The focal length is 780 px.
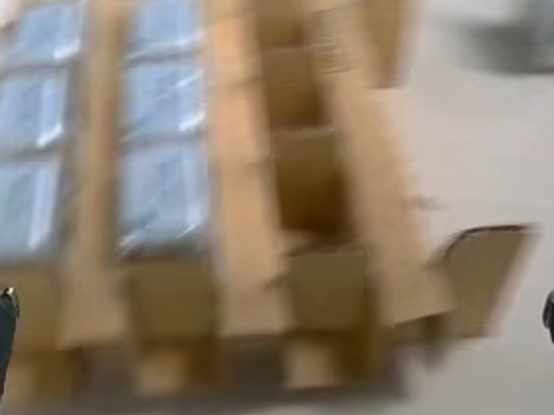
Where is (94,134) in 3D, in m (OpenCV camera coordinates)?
(-0.061, -0.024, 0.256)

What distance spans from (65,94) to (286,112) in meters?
0.079

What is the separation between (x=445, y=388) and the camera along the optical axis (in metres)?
0.229

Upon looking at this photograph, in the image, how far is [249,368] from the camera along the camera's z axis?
23.4 cm

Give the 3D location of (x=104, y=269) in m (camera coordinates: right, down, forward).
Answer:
(-0.049, 0.018, 0.218)

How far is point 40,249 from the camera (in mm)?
203

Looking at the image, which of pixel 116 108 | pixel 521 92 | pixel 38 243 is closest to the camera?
pixel 38 243

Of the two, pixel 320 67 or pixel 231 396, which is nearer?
pixel 231 396

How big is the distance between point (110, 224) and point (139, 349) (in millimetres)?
38

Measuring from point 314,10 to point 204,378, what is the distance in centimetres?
15.7

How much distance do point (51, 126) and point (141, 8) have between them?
3.07 inches

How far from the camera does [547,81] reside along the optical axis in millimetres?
343

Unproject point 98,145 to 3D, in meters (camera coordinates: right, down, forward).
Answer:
(-0.058, -0.020, 0.250)

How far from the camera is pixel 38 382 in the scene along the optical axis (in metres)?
0.222

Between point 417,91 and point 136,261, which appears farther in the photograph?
point 417,91

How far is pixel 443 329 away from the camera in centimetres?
23.9

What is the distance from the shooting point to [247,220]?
0.739ft

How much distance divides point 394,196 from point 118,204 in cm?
8.1

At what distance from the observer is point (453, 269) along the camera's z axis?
21.9cm

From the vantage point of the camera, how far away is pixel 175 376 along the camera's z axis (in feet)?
0.739

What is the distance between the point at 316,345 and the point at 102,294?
65 mm

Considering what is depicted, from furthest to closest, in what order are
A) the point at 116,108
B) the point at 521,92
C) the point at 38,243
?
the point at 521,92 → the point at 116,108 → the point at 38,243

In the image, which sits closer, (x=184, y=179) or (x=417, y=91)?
(x=184, y=179)
